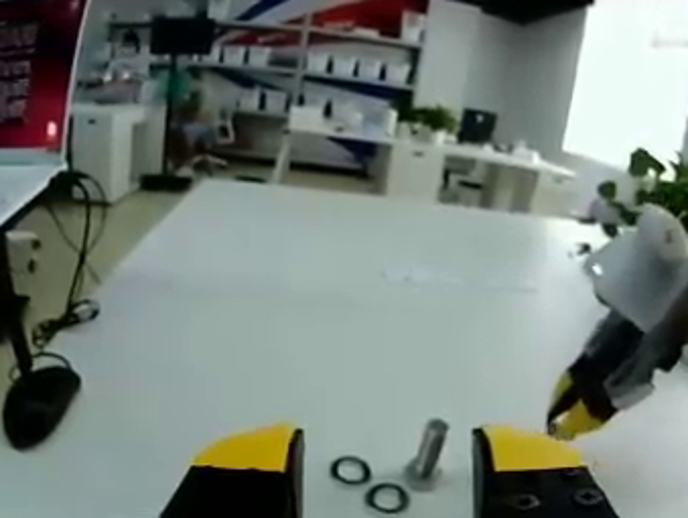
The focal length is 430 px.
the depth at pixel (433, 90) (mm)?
5045 mm.
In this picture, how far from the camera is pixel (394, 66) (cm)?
493.0 cm.
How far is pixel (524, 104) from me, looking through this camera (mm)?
4733 mm.
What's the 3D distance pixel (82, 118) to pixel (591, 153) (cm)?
448.7 cm.
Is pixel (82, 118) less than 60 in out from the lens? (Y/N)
N.
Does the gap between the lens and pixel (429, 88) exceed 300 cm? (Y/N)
Y.
